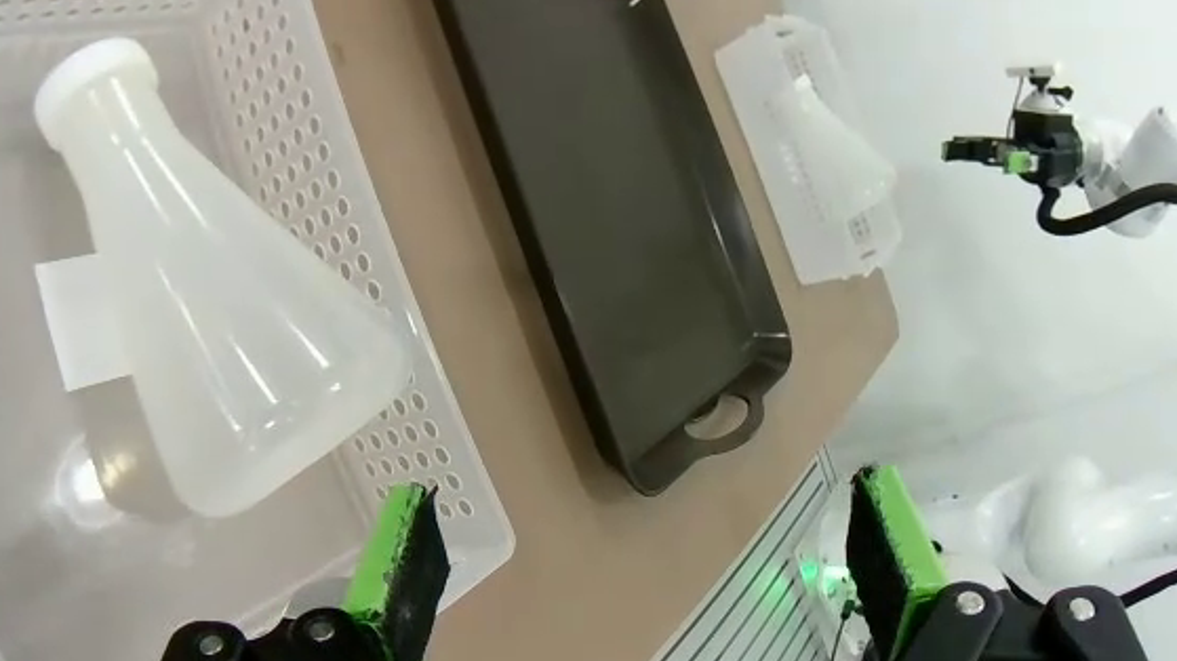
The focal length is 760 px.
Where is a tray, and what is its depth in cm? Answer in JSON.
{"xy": [590, 114], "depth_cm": 55.5}
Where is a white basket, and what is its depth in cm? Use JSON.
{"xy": [830, 184], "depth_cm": 77.6}
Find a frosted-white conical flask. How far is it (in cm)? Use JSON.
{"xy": [260, 356], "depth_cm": 23.2}
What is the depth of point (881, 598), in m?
0.114
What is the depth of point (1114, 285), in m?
1.417
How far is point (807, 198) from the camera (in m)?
0.794
